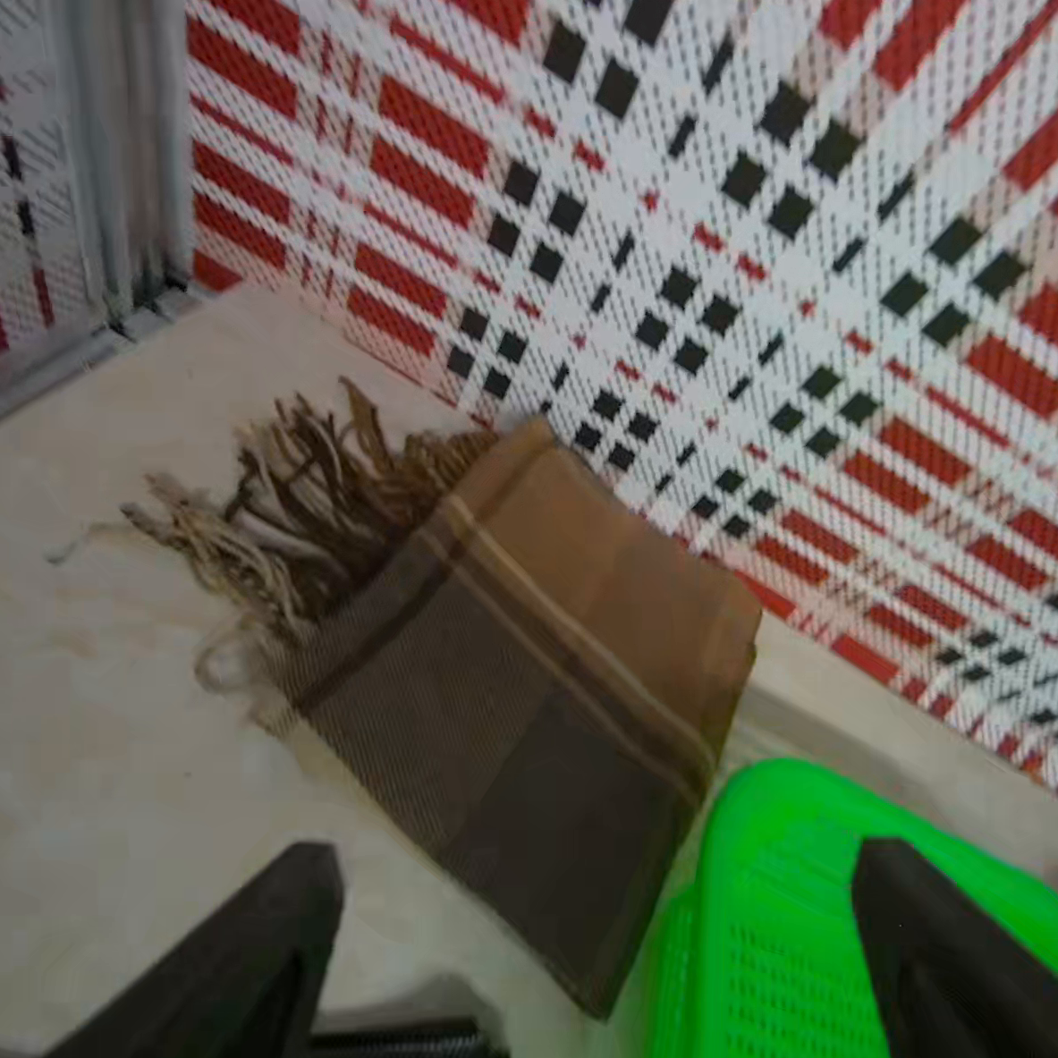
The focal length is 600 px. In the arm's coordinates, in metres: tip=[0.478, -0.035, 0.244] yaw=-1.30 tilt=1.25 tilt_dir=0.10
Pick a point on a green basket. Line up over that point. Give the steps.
Green basket: pixel (760, 986)
Spot straight below the gripper: (340, 1022)
Error right in the picture ~ 0.215 m
Error up in the picture ~ 0.021 m
Picture right, in the arm's axes = (cos(yaw), sin(yaw)) = (cos(-1.30), sin(-1.30)) = (0.267, -0.964)
Picture up, in the arm's axes = (-sin(yaw), cos(yaw)) = (0.964, 0.267)
Move = error right * picture right + error up * picture up = 0.215 * (0.267, -0.964) + 0.021 * (0.964, 0.267) = (0.078, -0.202) m
Target = tip + move = (0.478, -0.035) + (0.078, -0.202) = (0.556, -0.237) m
Distance to move = sqrt(0.078**2 + (-0.202)**2) = 0.217 m
Lined up already (within 0.02 m)? 0.217 >= 0.02, so no
